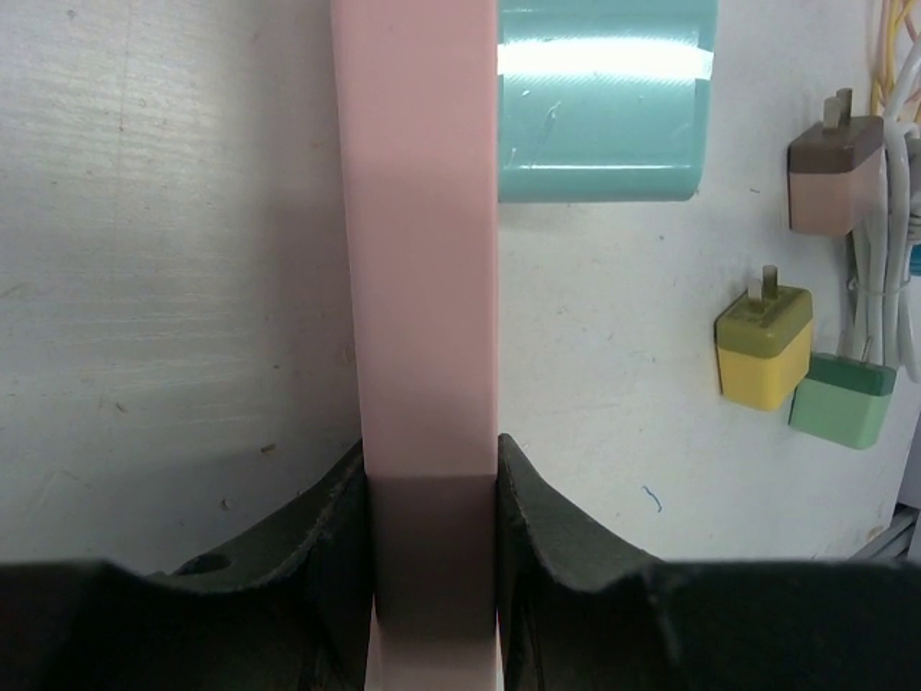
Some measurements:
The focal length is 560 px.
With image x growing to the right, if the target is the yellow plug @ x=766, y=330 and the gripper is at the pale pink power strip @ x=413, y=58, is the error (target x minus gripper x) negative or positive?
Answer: positive
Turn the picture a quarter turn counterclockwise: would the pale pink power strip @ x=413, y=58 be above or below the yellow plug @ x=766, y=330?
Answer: below
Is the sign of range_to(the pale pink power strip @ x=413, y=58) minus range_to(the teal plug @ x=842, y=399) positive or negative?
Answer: negative
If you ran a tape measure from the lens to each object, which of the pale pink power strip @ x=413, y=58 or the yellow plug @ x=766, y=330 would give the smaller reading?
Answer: the pale pink power strip
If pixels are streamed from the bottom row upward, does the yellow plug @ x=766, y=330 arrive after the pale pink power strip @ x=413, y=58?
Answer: no
